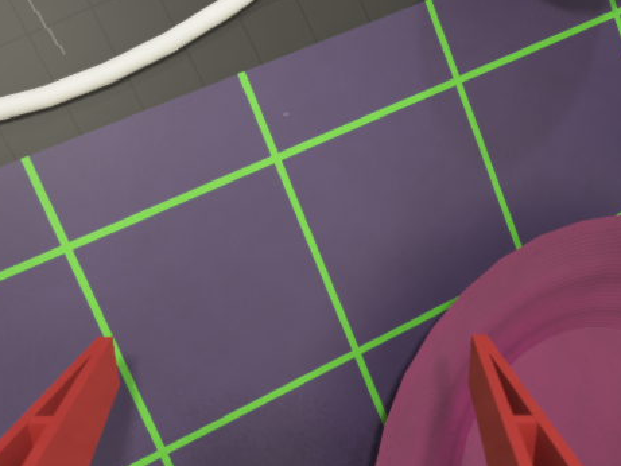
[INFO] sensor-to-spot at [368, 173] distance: 8.3 in
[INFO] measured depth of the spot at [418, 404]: 7.9 in
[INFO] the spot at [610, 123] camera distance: 9.2 in
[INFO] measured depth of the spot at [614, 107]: 9.2 in
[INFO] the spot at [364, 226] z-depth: 8.3 in
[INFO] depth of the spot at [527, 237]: 8.9 in
